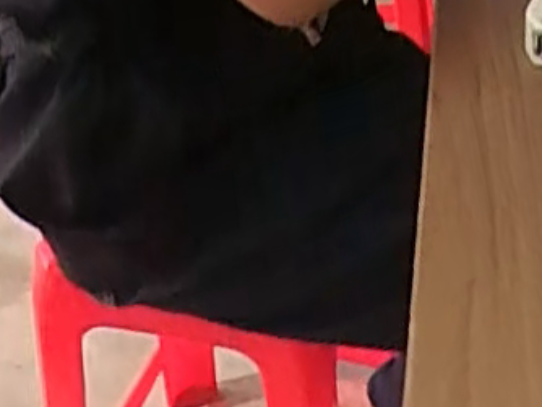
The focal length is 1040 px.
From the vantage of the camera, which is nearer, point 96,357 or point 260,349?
point 260,349

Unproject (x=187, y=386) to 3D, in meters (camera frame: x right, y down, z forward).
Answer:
(-0.107, 0.238, 1.373)

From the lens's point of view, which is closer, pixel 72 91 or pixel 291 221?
pixel 291 221

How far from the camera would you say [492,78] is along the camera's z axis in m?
0.473

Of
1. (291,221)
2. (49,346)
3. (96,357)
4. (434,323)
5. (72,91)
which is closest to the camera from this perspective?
(434,323)

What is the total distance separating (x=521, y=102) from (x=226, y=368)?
3.296 ft

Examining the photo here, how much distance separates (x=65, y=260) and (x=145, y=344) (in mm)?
752

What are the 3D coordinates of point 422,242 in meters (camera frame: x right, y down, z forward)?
(0.054, 0.014, 0.368)

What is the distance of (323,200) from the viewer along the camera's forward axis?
0.686 meters

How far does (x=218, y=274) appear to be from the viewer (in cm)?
74.5

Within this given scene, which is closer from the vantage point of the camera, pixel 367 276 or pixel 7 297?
pixel 367 276

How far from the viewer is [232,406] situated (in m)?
1.333

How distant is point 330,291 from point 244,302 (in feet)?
0.212

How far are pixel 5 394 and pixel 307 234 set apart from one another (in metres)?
0.778

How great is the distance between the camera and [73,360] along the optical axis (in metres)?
0.931

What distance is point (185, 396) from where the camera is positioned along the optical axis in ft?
4.517

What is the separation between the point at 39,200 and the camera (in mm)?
722

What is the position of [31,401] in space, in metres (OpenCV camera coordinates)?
(-0.297, 0.246, 1.337)

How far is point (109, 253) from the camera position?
74.9 centimetres

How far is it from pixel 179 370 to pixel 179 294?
62.2 centimetres

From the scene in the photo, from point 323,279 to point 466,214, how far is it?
0.371m

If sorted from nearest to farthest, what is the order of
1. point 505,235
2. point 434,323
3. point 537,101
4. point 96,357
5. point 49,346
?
point 434,323 → point 505,235 → point 537,101 → point 49,346 → point 96,357

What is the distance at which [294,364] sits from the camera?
100.1cm
